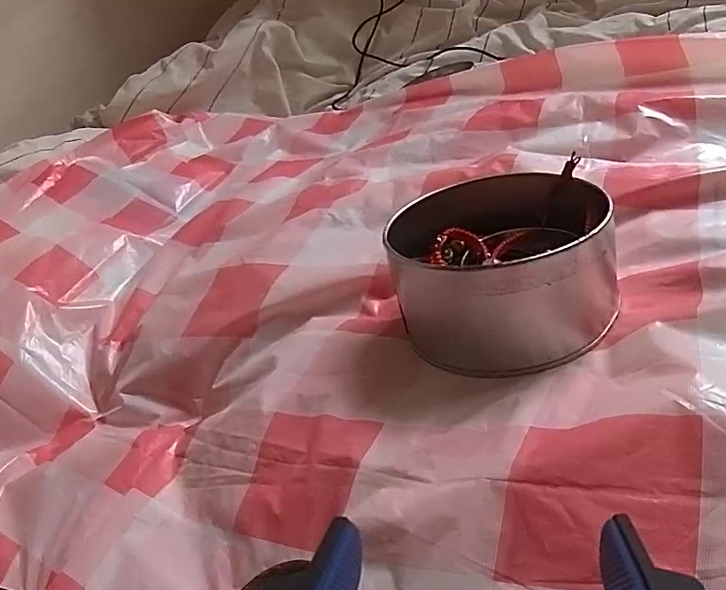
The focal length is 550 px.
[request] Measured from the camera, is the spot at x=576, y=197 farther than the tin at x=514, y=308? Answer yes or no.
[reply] Yes
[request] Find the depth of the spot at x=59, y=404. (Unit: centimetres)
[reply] Roughly 34.6 cm
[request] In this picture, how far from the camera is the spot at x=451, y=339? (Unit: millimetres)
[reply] Roughly 213 mm
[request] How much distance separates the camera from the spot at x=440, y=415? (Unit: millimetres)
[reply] Roughly 194 mm
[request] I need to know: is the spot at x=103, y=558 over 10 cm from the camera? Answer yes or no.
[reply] Yes
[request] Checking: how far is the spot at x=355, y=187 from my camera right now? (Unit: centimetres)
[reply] Roughly 38.7 cm
